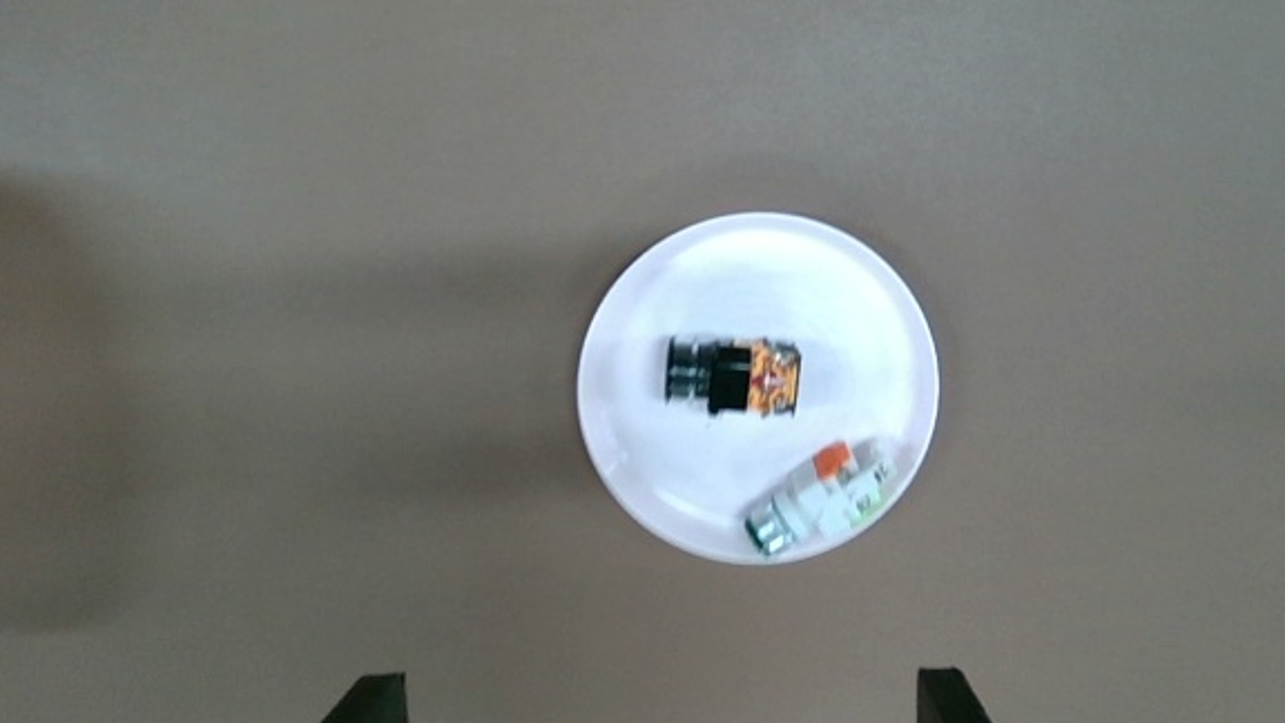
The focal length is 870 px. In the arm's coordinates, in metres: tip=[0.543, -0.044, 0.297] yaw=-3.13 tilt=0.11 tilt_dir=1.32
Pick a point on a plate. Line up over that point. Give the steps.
Plate: pixel (775, 277)
Going straight down, the gripper lands at: (707, 366)
Gap right in the picture ≈ 0.034 m
Gap up in the picture ≈ 0.042 m
Picture right, in the arm's axes = (cos(yaw), sin(yaw)) = (cos(-3.13), sin(-3.13)) = (-1.000, -0.012)
Picture up, in the arm's axes = (-sin(yaw), cos(yaw)) = (0.012, -1.000)
Move = gap right × picture right + gap up × picture up = 0.034 × (-1.000, -0.012) + 0.042 × (0.012, -1.000) = (-0.033, -0.042) m
New position = tip + move = (0.543, -0.044) + (-0.033, -0.042) = (0.510, -0.086) m
Length of the move = √((-0.033)² + (-0.042)²) = 0.053 m
Lined up before the move (within 0.02 m)? 0.053 ≥ 0.02, so no
